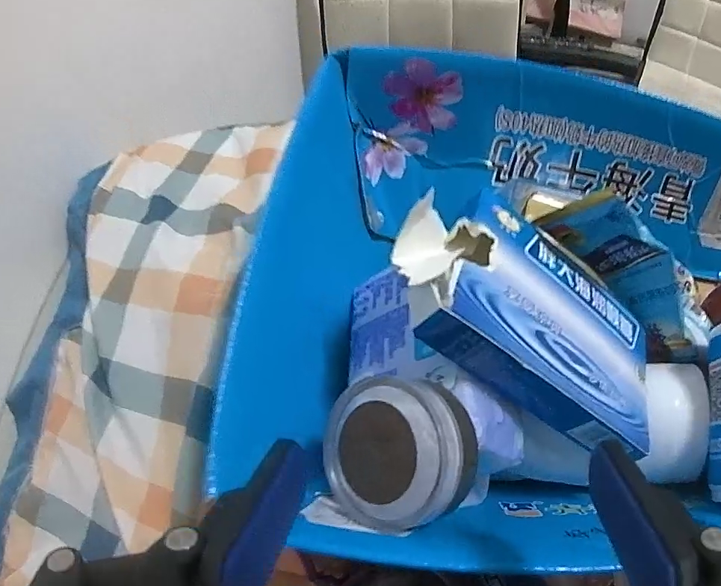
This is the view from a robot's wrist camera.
Query: Estimate the distance between the camera and the point at (187, 327). In metres, please. Return JSON.
Result: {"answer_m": 0.311}
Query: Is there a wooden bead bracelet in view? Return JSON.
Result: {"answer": false}
Query: Is the point at (100, 329) more remote from the camera than the torn blue box at (540, 326)? Return JSON.
Result: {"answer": true}
Query: Give a pixel on a blue carton, and its distance along the optical axis in metres. Return JSON.
Result: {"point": [264, 288], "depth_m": 0.171}
Query: How far apart, point to point, are the point at (258, 431) and the point at (556, 327)? In metres, please. Return JSON.
Result: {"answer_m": 0.112}
Query: depth from camera for the white bottle
In metres, please. Return JSON.
Result: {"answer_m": 0.161}
Query: From the camera's point of view, is the grey lid at (398, 457) more than 0.18 metres away? Return JSON.
Result: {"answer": false}
